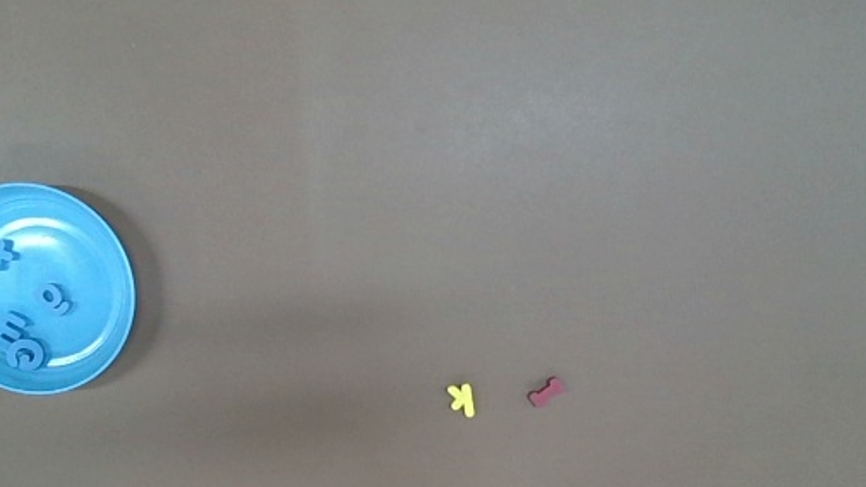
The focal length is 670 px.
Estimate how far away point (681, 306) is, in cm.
63.0
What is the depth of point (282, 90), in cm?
60.1
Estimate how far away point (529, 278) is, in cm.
62.8
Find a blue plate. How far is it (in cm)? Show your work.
Location: (28, 276)
Edge pixels: (29, 184), (29, 393)
Apparent size = 393 − 184 = 209 px
Real size ≈ 19.8 cm
Depth = focal length × real size / apparent size = 670 × 19.8 / 209 = 63.5 cm
